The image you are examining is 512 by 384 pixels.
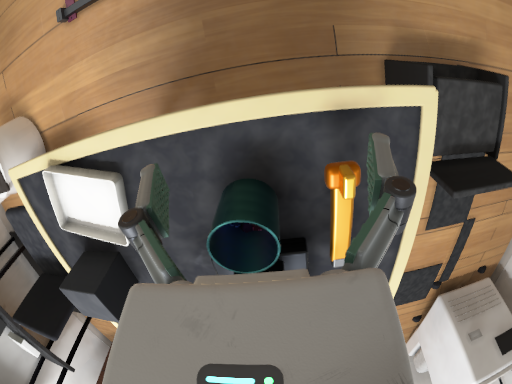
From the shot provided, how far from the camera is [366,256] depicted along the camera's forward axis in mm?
81

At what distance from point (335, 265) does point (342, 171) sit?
147 mm

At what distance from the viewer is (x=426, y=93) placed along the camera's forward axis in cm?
26.3

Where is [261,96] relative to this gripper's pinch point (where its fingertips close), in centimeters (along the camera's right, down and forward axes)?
(0.3, -9.8, 13.1)

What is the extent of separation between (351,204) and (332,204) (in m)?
0.022

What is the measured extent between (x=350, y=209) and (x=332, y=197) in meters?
0.027

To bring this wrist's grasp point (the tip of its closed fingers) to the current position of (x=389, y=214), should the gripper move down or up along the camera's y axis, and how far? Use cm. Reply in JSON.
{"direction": "down", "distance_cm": 2.9}

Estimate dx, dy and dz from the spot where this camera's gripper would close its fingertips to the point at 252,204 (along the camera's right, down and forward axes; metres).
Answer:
(-0.008, 0.035, 0.142)

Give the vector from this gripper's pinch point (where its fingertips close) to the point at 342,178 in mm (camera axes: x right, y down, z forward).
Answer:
(81, 6, 74)

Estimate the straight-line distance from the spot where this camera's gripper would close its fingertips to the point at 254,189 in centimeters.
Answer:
17.4

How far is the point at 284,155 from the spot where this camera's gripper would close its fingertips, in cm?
18.4

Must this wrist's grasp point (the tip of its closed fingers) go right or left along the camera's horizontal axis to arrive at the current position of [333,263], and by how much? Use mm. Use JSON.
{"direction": "right", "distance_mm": 102}

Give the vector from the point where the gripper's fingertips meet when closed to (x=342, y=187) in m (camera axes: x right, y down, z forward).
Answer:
(0.082, 0.015, 0.078)

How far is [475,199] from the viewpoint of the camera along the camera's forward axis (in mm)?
1153

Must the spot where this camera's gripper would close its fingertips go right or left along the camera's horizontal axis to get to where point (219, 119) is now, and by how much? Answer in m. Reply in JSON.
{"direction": "left", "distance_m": 0.051}

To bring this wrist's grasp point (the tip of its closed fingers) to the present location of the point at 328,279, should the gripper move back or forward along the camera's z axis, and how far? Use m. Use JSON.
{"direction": "back", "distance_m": 0.099}

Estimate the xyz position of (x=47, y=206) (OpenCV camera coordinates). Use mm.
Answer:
(-468, 33, 413)

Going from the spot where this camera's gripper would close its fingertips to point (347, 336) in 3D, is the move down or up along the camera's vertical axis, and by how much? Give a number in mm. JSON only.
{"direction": "down", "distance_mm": 52}

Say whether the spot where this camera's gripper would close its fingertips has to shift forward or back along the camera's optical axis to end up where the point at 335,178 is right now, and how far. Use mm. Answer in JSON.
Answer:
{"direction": "forward", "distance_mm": 90}

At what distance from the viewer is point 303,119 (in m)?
0.307
